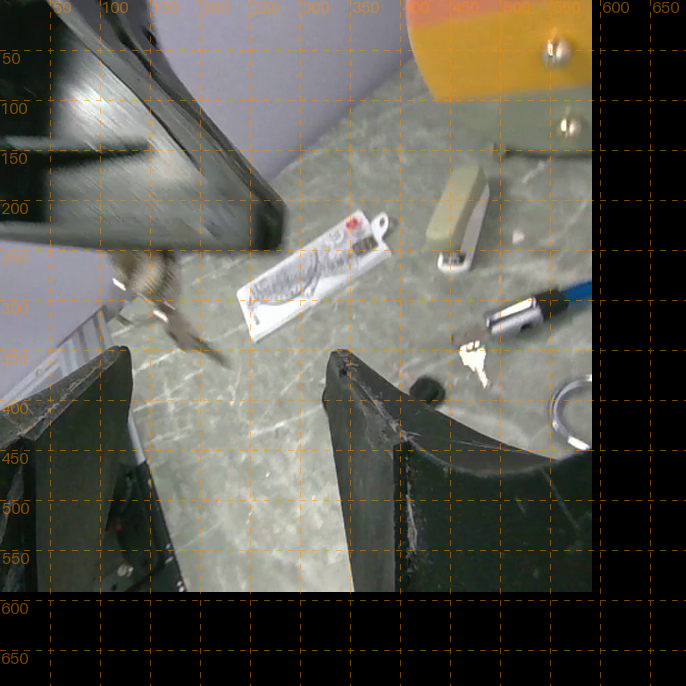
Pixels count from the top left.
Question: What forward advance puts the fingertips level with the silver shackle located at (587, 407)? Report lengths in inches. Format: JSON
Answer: {"result_in": 4.1}

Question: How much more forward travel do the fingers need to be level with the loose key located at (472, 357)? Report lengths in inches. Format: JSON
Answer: {"result_in": 6.6}

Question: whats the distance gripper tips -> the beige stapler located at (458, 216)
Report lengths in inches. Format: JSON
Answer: {"result_in": 15.2}

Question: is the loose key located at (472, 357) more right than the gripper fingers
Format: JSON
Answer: {"result": true}

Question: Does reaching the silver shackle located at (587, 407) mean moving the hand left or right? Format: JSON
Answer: {"result": "right"}

